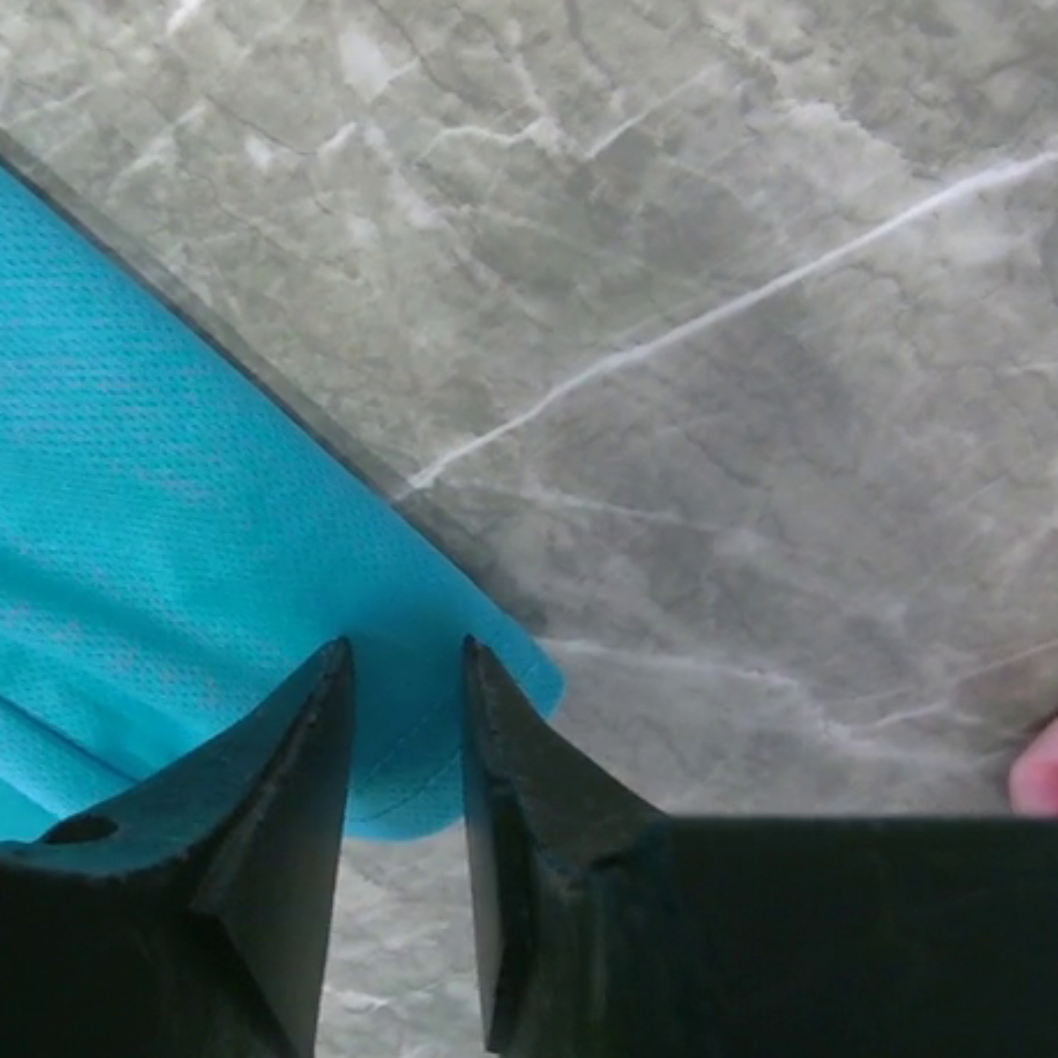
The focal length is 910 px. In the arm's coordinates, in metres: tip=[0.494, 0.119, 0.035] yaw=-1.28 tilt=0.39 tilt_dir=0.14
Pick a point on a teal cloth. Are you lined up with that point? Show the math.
Teal cloth: at (10, 544)
Where the gripper would land: (402, 634)
Gap right in the picture ≈ -0.063 m
Gap up in the picture ≈ 0.019 m
Picture right, in the arm's axes = (cos(yaw), sin(yaw)) = (cos(-1.28), sin(-1.28)) = (0.287, -0.958)
Picture up, in the arm's axes = (-sin(yaw), cos(yaw)) = (0.958, 0.287)
Move = gap right * picture right + gap up * picture up = -0.063 * (0.287, -0.958) + 0.019 * (0.958, 0.287) = (0.000, 0.066) m
New position = tip + move = (0.494, 0.119) + (0.000, 0.066) = (0.494, 0.185) m
Distance to move = sqrt(0.000^2 + 0.066^2) = 0.066 m
Lined up (within 0.02 m)? 0.066 >= 0.02, so no
